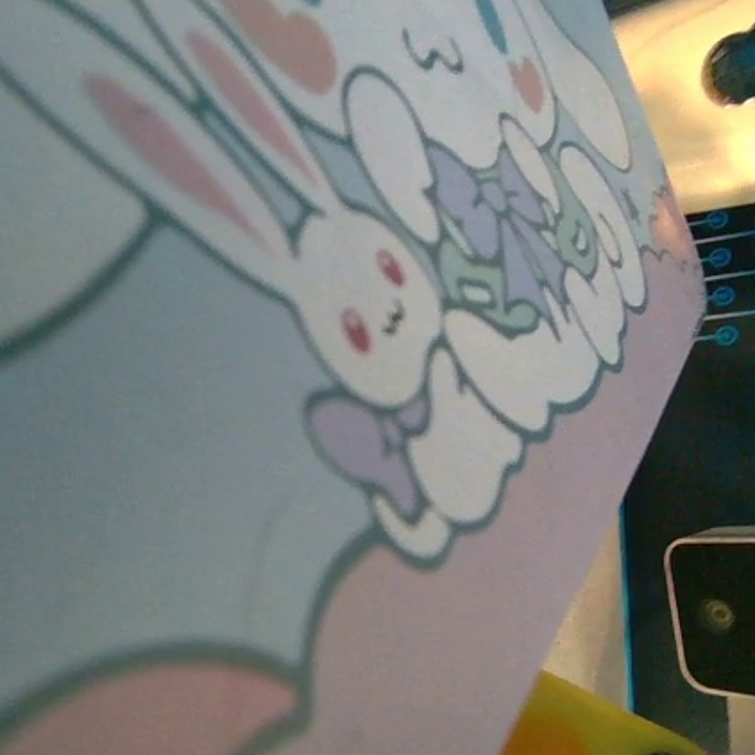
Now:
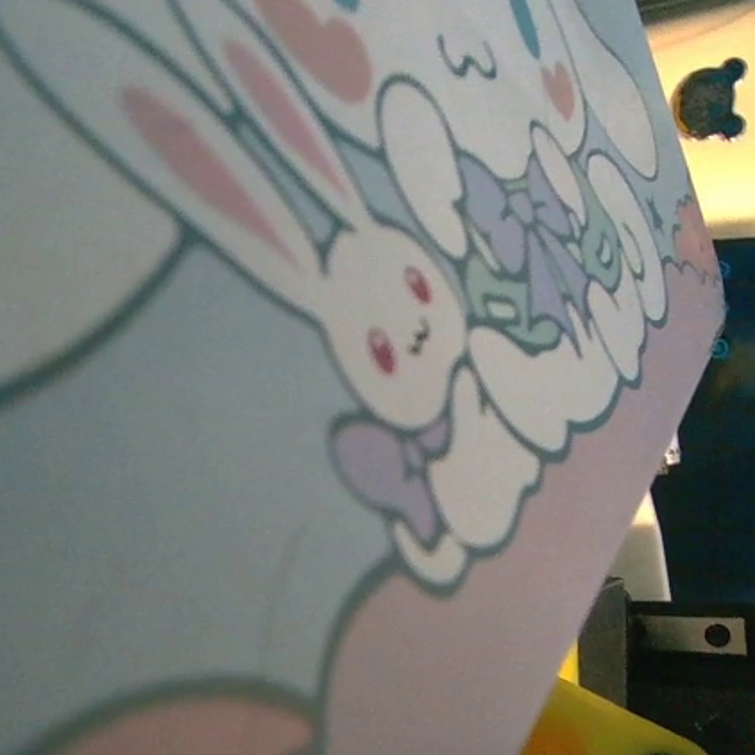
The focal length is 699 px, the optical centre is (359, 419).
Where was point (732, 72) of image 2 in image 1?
out of view
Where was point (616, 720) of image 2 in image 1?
on the gripper
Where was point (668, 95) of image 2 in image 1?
[698, 65]
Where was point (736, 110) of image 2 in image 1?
out of view
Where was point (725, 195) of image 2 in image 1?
out of view
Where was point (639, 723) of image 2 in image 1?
on the gripper
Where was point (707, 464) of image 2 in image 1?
out of view
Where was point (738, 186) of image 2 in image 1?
out of view
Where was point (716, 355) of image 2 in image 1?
out of view
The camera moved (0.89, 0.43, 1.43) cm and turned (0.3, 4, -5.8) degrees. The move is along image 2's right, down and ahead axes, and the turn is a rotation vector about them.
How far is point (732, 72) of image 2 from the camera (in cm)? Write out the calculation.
Same point in image 1: out of view, so can't triangulate
Depth by eye ≈ 39.7 cm
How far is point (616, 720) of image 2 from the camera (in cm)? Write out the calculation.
Same point in image 1: it moves with the camera, so can't triangulate
Depth by eye ≈ 6.8 cm
